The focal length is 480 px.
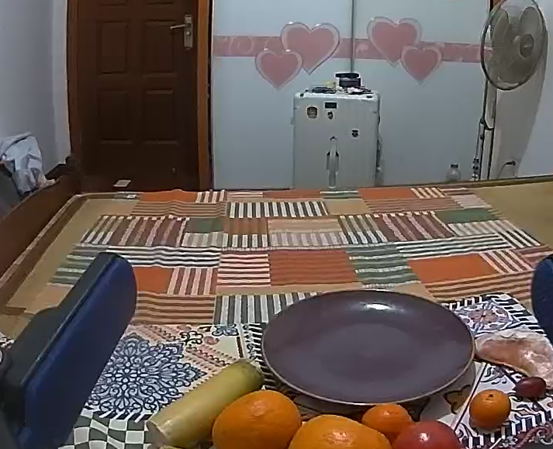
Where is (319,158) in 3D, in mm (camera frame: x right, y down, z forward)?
(181, -280, 2010)

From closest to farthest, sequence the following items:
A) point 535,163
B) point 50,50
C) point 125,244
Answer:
point 125,244
point 535,163
point 50,50

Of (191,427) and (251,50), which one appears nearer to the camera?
(191,427)

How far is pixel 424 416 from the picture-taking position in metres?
0.36

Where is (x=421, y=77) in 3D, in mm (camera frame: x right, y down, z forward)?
(739, -740, 2266)

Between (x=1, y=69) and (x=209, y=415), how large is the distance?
7.399 feet

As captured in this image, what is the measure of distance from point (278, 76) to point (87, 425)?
6.891 ft

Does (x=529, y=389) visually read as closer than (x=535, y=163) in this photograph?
Yes

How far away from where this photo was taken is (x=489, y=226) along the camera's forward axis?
48.49 inches

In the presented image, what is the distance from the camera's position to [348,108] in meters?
1.92

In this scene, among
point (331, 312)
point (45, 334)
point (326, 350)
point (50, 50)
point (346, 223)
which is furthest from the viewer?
point (50, 50)

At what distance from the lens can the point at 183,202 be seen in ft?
4.78

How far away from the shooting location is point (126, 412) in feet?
1.23

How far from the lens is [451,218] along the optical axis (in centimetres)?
130.4

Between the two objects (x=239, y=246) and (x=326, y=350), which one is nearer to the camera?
(x=326, y=350)

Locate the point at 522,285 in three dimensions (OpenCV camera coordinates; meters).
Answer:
(0.509, 0.150, 0.912)

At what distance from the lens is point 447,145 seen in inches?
94.21

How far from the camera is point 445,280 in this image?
963mm

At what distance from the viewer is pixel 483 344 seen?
424mm

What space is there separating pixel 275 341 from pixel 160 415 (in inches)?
5.82

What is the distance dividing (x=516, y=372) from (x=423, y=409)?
0.10 metres

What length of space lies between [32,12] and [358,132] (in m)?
1.91

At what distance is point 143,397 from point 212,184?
6.715 feet
